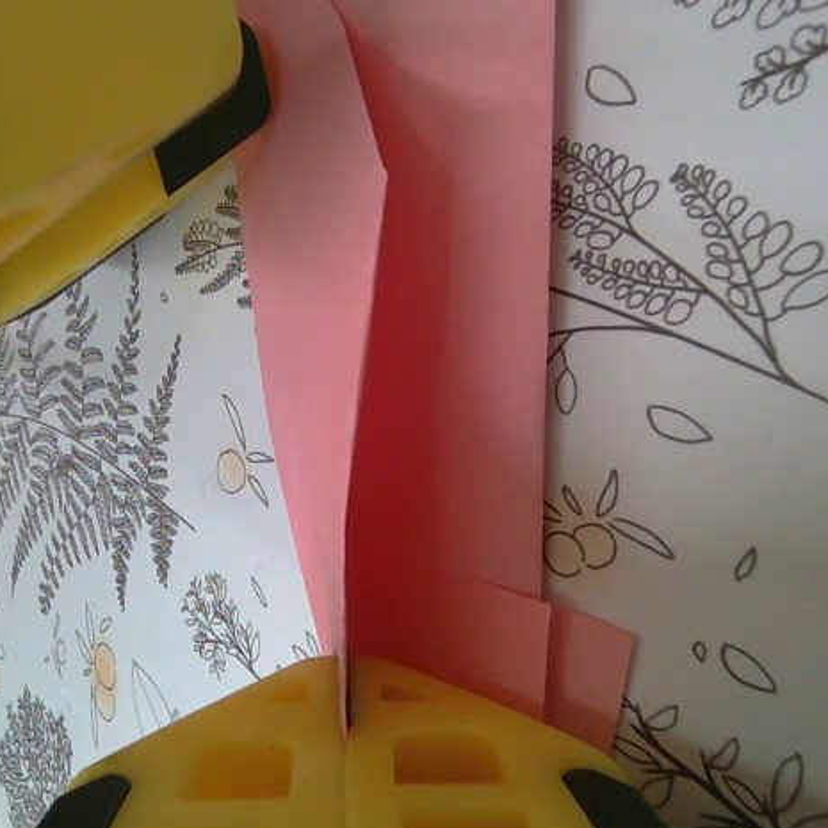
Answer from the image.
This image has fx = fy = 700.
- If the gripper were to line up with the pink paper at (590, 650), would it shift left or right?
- That's right.
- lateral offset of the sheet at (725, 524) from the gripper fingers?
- From here, 3.6cm to the right.
